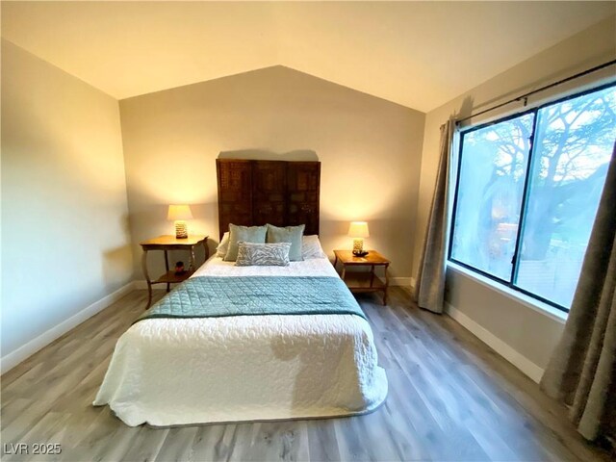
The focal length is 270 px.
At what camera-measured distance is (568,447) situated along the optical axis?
1.45 m

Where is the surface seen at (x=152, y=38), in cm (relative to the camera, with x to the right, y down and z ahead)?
(-134, -165, 229)

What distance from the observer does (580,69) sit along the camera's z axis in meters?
1.69

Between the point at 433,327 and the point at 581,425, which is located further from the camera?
the point at 433,327

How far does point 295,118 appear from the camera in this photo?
3455 millimetres

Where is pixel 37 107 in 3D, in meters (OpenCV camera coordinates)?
(-2.27, -1.03, 2.23)

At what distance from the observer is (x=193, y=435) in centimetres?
149

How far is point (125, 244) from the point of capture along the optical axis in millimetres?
3420

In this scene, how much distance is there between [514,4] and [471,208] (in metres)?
1.78

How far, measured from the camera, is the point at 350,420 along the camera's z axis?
5.28 feet

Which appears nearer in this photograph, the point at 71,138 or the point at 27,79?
the point at 27,79

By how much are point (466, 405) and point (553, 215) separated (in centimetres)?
153

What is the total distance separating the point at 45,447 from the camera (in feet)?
4.64

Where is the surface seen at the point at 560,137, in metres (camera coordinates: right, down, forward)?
(1.87, -0.70, 1.98)

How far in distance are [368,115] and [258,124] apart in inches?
56.8

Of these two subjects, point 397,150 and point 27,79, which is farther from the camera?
point 397,150

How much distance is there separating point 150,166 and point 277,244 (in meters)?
2.01

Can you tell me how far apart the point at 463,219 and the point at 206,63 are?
10.9 ft

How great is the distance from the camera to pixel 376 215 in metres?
3.72

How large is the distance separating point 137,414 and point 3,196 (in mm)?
1877

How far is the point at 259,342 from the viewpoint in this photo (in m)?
1.57

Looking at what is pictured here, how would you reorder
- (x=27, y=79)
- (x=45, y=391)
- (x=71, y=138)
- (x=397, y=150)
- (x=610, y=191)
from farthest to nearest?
1. (x=397, y=150)
2. (x=71, y=138)
3. (x=27, y=79)
4. (x=45, y=391)
5. (x=610, y=191)

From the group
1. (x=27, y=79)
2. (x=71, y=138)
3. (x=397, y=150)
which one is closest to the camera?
(x=27, y=79)
